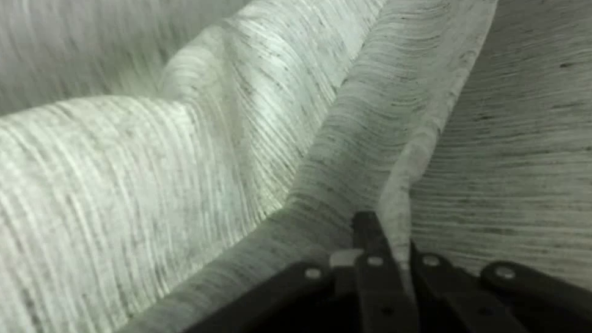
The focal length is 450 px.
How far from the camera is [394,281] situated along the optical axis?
4.44 inches

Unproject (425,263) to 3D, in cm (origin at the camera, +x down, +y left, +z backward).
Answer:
(2.8, -3.7, -12.6)

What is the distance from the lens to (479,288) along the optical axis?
0.111 metres

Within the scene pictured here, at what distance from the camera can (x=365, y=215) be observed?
16.1 centimetres

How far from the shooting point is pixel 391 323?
93mm

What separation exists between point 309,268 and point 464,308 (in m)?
0.041

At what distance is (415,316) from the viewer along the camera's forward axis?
0.095 meters

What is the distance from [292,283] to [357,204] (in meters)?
0.067

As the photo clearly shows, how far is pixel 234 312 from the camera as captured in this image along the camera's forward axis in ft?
0.338

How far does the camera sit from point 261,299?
0.353 ft

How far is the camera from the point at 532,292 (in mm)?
111

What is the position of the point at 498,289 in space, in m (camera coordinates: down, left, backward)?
(0.032, -0.052, -0.115)

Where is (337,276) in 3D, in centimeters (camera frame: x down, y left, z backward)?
(3.1, -1.2, -12.5)

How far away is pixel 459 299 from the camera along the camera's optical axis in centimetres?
10.1
